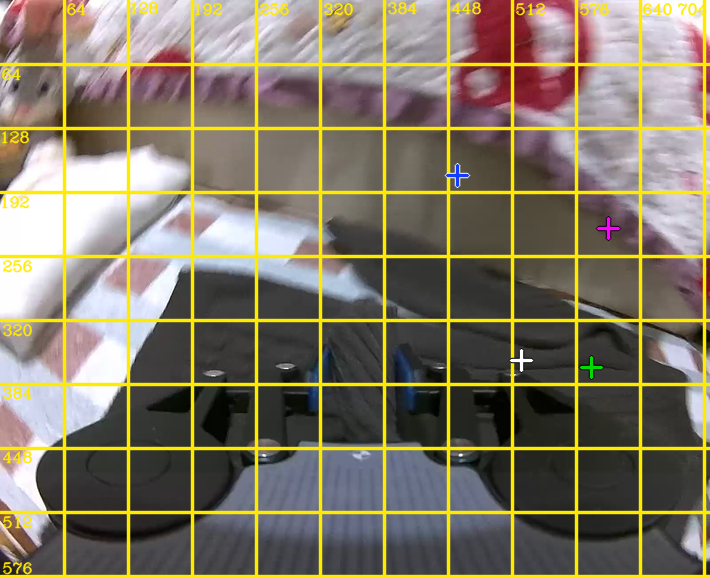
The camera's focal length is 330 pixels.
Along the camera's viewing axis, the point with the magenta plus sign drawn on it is 40.7 centimetres out.
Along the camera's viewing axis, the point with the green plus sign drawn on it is 30.5 centimetres out.
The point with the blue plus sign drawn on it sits 43.0 centimetres from the camera.
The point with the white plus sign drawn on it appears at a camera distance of 30.3 centimetres.
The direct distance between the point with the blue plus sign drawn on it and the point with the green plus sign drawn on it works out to 30.8 centimetres.
